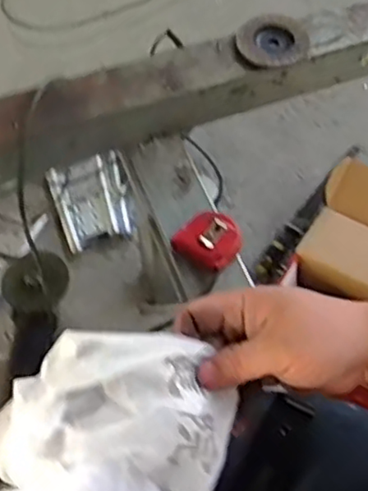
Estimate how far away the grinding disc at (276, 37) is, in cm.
84.8
